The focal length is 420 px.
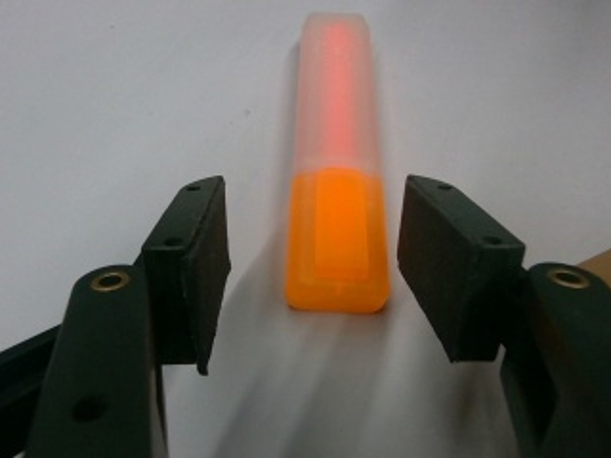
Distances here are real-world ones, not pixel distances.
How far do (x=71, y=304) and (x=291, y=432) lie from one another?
5.9 cm

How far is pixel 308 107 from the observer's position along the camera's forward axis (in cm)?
13.1

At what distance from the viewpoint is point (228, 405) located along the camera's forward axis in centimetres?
9.9

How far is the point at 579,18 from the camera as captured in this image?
0.613ft

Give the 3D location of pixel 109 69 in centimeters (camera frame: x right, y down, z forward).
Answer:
(-7.7, -6.3, 15.9)

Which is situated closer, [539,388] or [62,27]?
[539,388]

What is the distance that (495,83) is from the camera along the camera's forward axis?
0.163m

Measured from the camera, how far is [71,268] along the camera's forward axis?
0.115 m

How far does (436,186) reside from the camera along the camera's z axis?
9.5 cm

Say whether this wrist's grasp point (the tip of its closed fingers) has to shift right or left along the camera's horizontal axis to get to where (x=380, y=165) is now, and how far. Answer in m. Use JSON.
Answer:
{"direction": "right", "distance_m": 0.025}

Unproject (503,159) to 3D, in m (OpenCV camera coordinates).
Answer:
(0.067, -0.024, 0.143)

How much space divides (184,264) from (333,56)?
0.103 metres

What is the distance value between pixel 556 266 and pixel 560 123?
0.102 meters

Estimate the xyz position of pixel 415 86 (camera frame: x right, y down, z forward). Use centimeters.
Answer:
(4.2, -5.4, 16.0)

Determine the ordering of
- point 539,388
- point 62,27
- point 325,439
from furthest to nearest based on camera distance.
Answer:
point 62,27, point 325,439, point 539,388

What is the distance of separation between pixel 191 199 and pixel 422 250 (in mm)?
51

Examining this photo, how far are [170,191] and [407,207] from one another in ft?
0.243

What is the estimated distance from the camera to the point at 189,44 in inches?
6.62

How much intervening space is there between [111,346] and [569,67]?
0.192 meters

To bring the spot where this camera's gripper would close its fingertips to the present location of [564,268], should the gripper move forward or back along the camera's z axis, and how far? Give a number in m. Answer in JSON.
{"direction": "back", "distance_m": 0.033}

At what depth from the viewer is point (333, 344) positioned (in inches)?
4.24

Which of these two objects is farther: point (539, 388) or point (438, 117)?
point (438, 117)

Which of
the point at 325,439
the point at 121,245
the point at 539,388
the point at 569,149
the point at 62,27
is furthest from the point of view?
the point at 62,27

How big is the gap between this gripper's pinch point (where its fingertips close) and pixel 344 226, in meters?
0.011

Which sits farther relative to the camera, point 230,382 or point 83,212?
point 83,212

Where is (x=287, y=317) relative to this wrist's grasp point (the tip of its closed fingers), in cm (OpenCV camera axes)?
(-0.5, 2.8, 0.3)

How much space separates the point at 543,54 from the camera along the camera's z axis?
0.173 metres
